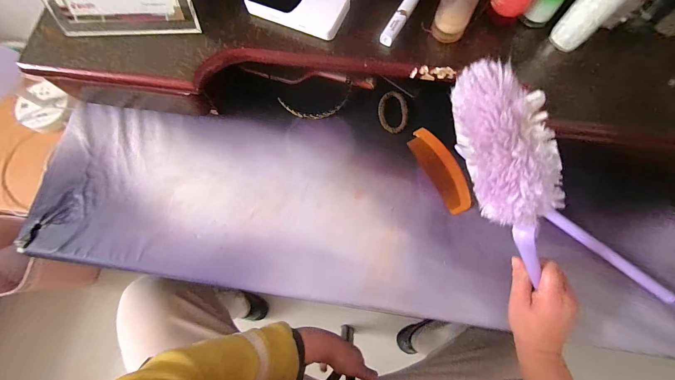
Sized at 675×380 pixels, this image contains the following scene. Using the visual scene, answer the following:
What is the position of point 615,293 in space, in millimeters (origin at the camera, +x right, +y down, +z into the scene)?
(392, 146, 432)

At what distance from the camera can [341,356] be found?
1.581ft

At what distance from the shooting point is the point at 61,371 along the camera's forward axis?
1.283 metres

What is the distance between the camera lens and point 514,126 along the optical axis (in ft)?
0.858

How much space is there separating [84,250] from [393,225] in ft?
1.554

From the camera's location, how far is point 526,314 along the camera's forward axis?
0.387 metres

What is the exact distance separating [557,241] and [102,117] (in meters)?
0.765

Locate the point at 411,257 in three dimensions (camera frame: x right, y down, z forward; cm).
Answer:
(11.0, 10.1, 45.5)

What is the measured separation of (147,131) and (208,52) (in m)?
0.197

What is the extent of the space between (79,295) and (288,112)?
4.605 ft

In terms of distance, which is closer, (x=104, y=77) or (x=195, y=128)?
(x=104, y=77)

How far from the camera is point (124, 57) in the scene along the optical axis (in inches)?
17.27

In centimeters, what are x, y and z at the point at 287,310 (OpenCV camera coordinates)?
(-17.6, 42.3, 107.8)

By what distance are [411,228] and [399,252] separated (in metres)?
0.041

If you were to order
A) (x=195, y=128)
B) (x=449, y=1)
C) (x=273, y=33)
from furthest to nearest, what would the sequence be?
(x=195, y=128)
(x=273, y=33)
(x=449, y=1)

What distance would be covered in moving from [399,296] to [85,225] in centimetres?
49.5

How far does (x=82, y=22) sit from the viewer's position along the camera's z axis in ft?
1.402

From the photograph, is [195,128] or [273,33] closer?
[273,33]

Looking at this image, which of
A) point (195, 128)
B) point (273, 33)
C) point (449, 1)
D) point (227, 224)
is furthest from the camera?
point (195, 128)

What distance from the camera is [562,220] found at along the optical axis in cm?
45.0

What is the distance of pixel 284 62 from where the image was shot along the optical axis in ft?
1.447

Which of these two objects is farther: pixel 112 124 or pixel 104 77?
pixel 112 124

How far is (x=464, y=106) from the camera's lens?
0.267 m
